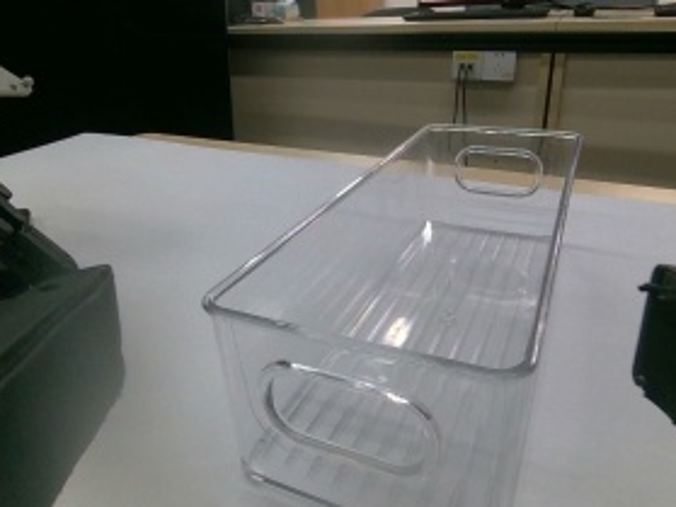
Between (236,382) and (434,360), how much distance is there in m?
0.071

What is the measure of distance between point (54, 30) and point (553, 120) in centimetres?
130.0

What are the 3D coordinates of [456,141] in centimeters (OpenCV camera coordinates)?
(8.0, -7.5, 35.5)

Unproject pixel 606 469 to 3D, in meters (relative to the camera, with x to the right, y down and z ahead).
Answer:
(0.097, 0.078, 0.191)

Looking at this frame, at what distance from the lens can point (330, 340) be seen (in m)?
0.153

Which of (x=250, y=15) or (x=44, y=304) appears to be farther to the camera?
(x=250, y=15)

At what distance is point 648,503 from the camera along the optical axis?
0.178m

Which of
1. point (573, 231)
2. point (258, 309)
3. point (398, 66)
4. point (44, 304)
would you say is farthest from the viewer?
point (398, 66)

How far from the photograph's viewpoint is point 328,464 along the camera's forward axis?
0.195 meters

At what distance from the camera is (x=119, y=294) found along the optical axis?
313 mm

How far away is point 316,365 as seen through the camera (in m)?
0.160

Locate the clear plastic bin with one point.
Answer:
(398,321)

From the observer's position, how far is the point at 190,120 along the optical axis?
1.511m

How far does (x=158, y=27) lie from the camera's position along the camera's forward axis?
54.95 inches

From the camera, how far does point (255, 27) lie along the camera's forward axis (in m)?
1.568

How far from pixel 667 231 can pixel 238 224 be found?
1.002 feet

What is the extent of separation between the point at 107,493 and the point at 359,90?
1.563m

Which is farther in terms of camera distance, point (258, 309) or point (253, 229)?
point (253, 229)
